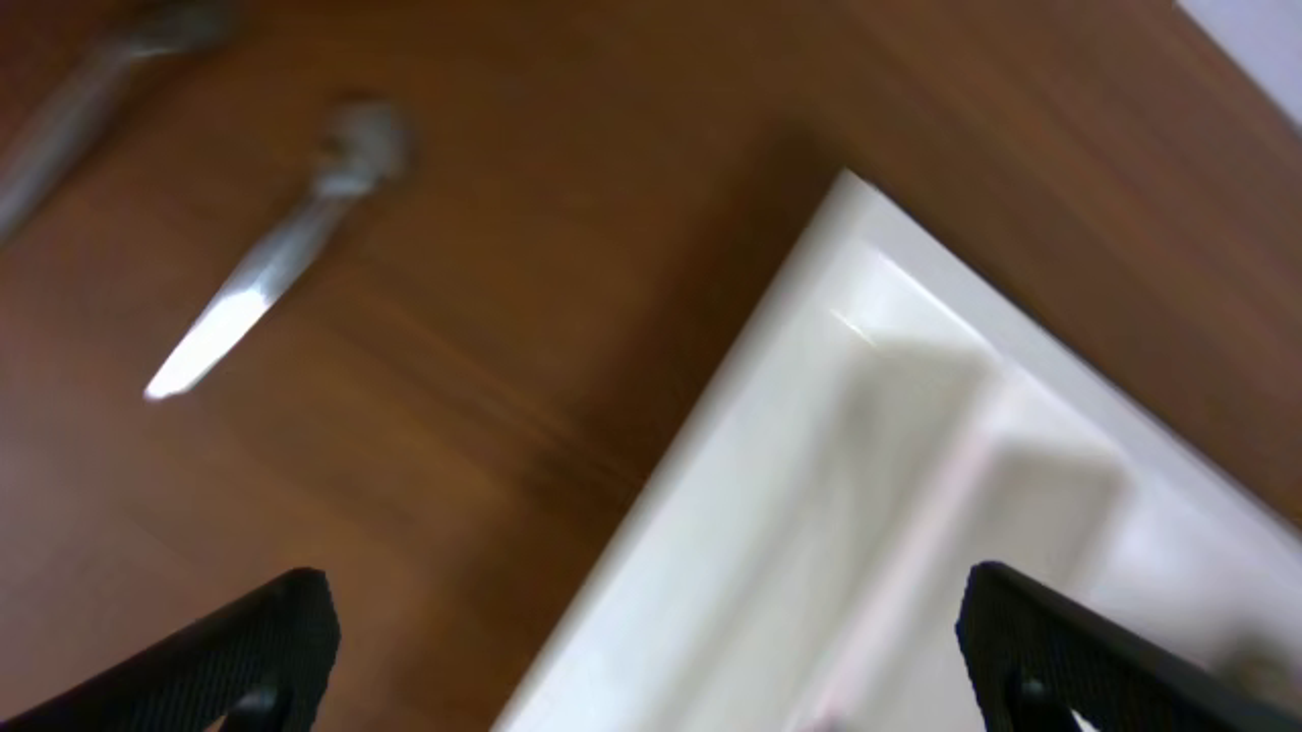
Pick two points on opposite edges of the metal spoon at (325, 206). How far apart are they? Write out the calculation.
Actual size ≈ 12.2 cm
Opposite edges: (214, 365), (393, 111)
Size in the image = √((393 - 214)² + (365 - 111)²) = 311 px
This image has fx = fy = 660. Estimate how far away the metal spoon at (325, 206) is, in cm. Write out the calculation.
Distance = focal length × actual size / size in the image = 660 × 12.2 / 311 = 25.9 cm
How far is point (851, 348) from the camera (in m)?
0.307
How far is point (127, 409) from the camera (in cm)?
23.9
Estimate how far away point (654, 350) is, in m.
0.287
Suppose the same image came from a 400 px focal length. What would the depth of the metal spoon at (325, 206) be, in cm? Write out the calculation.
Distance = focal length × actual size / size in the image = 400 × 12.2 / 311 = 15.7 cm
